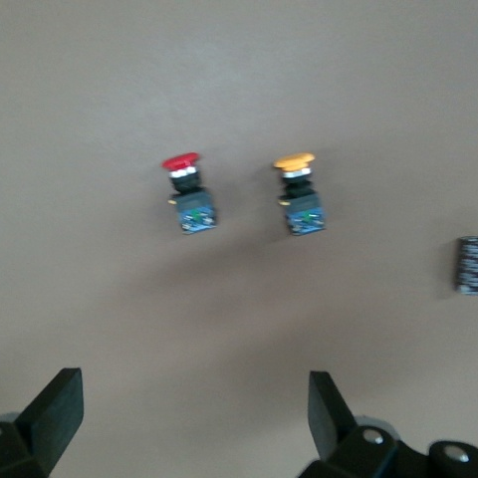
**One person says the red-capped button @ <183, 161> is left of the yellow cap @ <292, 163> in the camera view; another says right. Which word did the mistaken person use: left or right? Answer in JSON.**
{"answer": "right"}

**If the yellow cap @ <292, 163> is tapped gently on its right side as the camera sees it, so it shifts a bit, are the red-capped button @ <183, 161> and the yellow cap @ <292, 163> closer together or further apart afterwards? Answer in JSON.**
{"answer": "closer together"}

